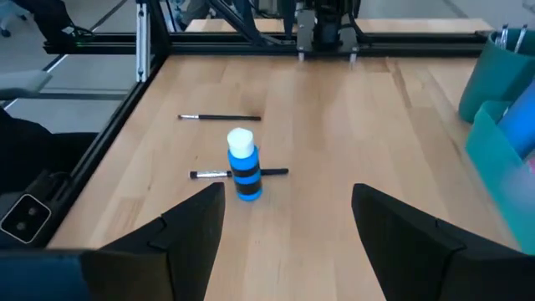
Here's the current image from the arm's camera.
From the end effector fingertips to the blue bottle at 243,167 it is 190 mm.
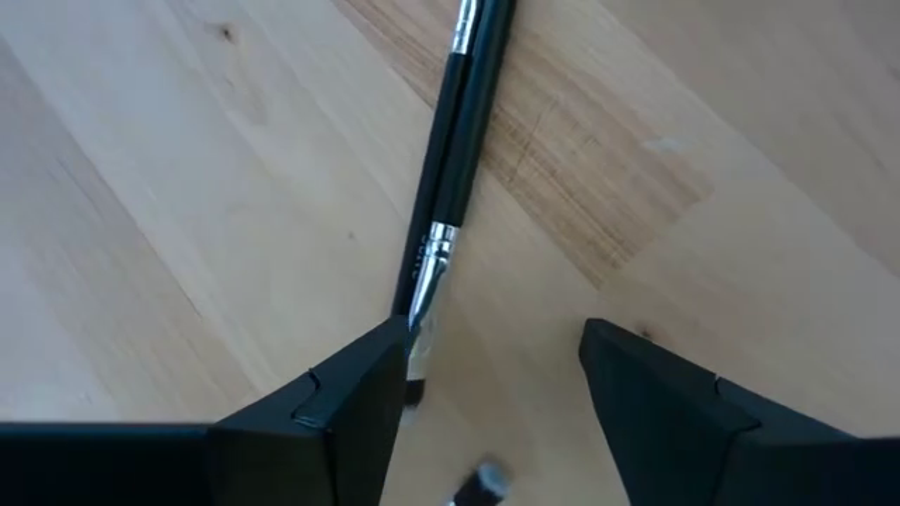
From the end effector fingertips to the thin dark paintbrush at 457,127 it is 51 mm.
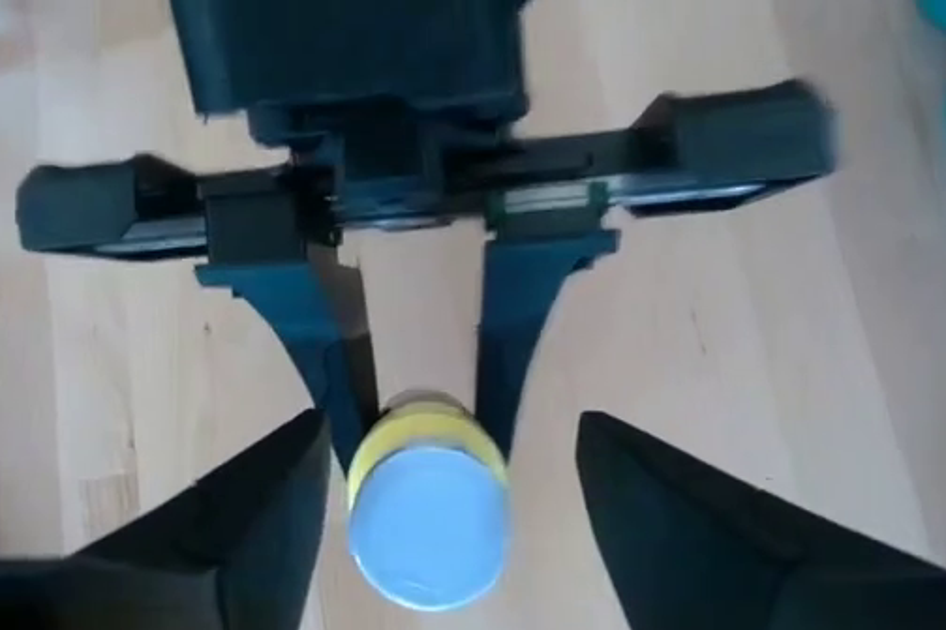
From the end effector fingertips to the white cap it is 18 mm.
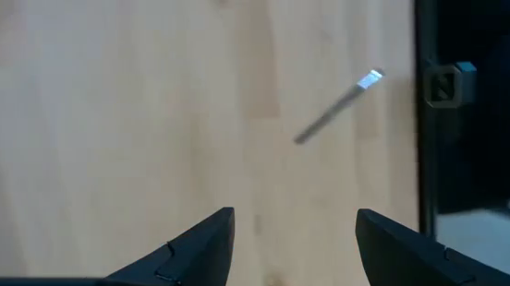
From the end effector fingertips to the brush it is 282 mm.
